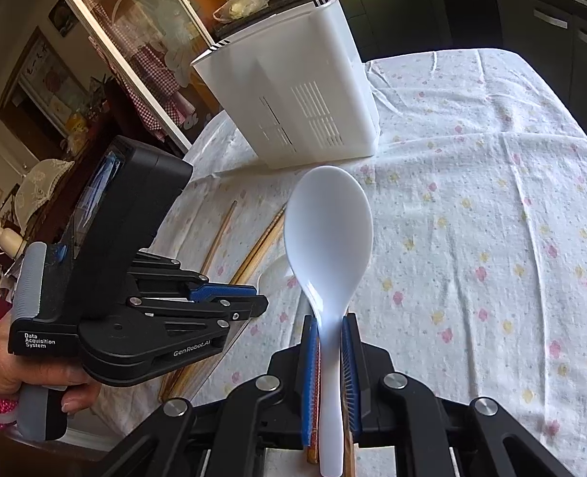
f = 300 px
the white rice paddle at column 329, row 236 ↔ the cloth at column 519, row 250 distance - 0.141 m
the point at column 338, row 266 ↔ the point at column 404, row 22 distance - 1.905 m
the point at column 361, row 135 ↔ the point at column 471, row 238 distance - 0.140 m
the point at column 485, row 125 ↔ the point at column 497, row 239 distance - 0.145 m
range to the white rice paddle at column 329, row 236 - 0.145 m
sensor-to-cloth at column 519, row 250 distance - 0.163 m
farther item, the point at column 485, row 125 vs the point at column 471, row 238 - the point at column 485, row 125
